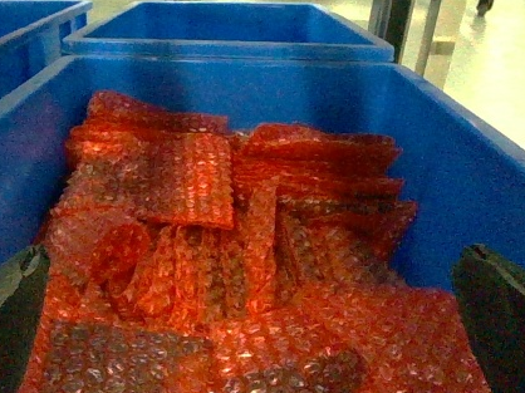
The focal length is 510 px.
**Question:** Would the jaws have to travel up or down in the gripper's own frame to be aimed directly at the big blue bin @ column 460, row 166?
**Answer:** Down.

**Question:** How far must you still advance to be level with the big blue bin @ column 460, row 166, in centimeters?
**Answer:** 22.7 centimeters.

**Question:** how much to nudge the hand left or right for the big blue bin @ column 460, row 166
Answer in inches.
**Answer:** Right by 6.7 inches.

